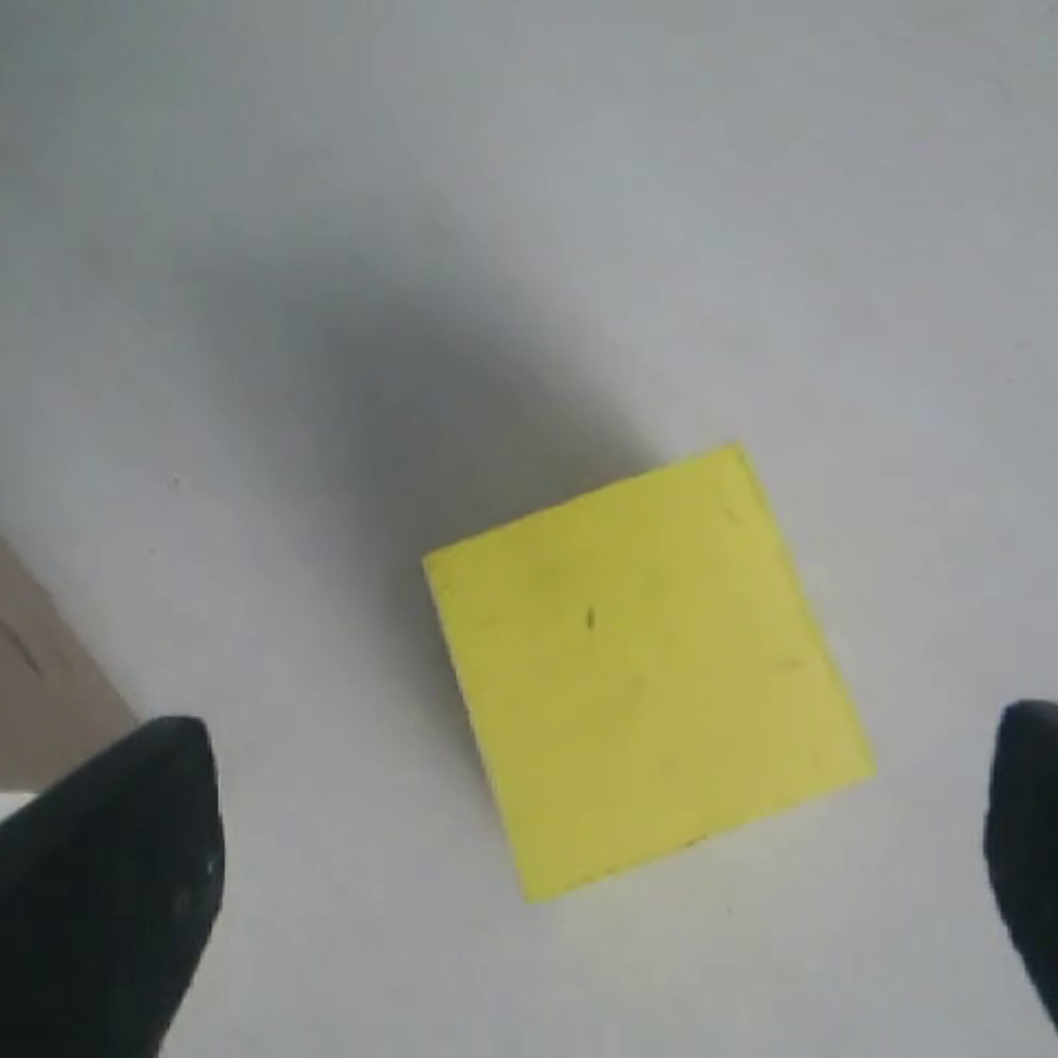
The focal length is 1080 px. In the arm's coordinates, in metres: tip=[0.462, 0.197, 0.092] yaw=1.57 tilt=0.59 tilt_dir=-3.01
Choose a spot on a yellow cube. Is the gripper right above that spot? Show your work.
Yellow cube: at (655, 695)
Going straight down, the gripper lands at: (625, 773)
Offset right in the image ≈ 0.005 m
Offset up in the image ≈ 0.013 m
Image right, in the arm's axes = (cos(yaw), sin(yaw)) = (cos(1.57), sin(1.57)) = (0.001, 1.000)
Image up, in the arm's axes = (-sin(yaw), cos(yaw)) = (-1.000, 0.001)
Move = offset right * image right + offset up * image up = 0.005 * (0.001, 1.000) + 0.013 * (-1.000, 0.001) = (-0.013, 0.005) m
Target = tip + move = (0.462, 0.197) + (-0.013, 0.005) = (0.449, 0.202) m
Length of the move = sqrt((-0.013)^2 + 0.005^2) = 0.014 m
Lined up (within 0.02 m)? 0.014 < 0.02, so yes
